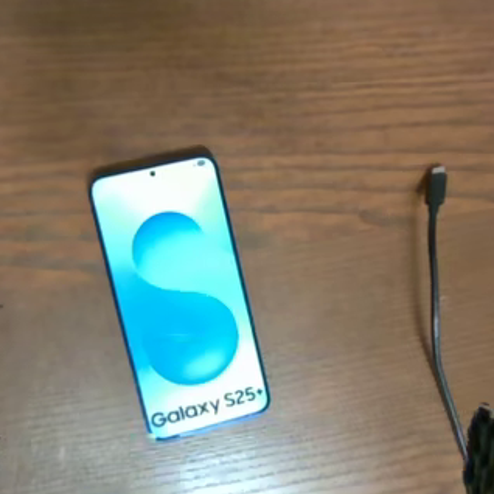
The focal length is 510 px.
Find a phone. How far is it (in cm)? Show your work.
Position in the image: (159, 204)
Edge pixels: (148, 159), (211, 426)
Size in the image = sqrt((211 - 148)^2 + (426 - 159)^2) = 274 px
True size: about 16.3 cm
Depth = focal length * true size / size in the image = 510 * 16.3 / 274 = 30.3 cm
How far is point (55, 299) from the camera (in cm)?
29.0
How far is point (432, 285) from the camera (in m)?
0.328
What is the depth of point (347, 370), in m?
0.323
